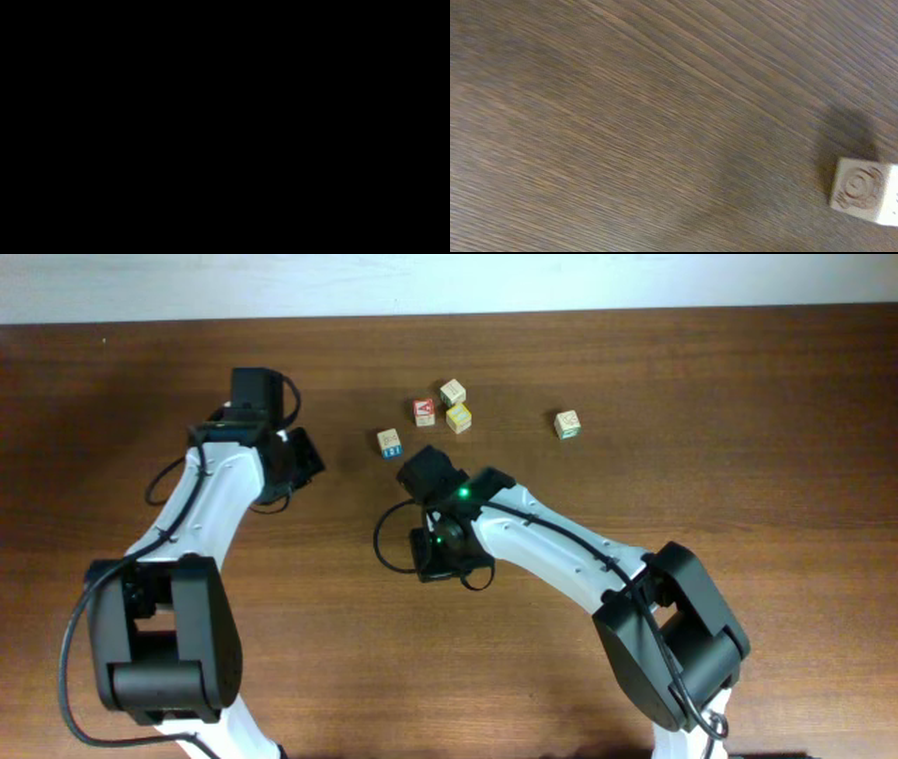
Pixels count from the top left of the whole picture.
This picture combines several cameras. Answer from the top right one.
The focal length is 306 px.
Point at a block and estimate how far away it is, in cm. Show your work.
Pixel: (882, 193)
Opposite edges: (878, 224), (886, 164)
Apparent size = √((886 - 878)² + (224 - 164)²) = 61 px
Physical size ≈ 3.0 cm
Distance = focal length × physical size / apparent size = 306 × 3.0 / 61 = 15.0 cm
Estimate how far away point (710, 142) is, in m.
0.161
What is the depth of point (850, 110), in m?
0.174
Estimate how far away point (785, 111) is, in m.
0.167
